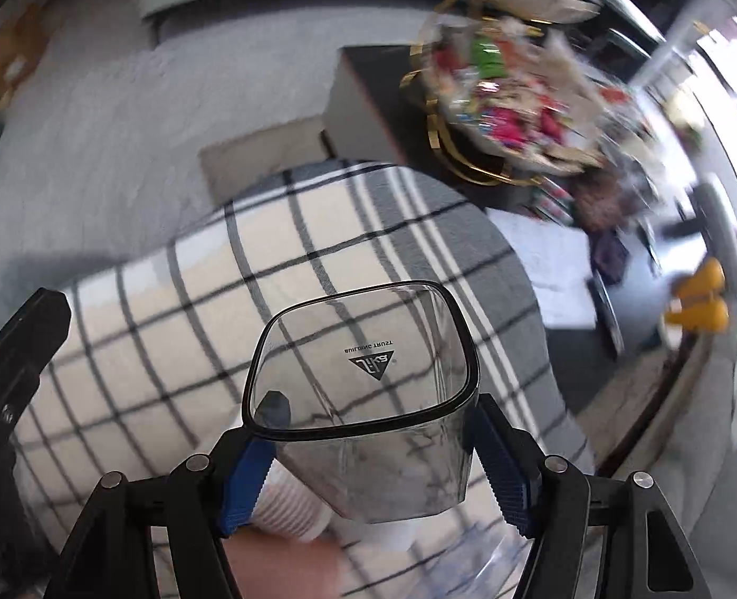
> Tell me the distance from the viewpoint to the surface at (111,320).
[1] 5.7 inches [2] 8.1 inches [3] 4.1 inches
2
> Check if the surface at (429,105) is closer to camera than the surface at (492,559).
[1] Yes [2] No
2
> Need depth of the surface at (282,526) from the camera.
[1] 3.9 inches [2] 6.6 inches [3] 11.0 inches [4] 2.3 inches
2
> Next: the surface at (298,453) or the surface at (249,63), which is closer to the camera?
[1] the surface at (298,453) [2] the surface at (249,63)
1
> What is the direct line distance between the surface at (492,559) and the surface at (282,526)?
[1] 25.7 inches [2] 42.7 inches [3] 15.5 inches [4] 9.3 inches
4
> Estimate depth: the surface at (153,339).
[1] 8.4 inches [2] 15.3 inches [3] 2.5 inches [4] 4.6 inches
1
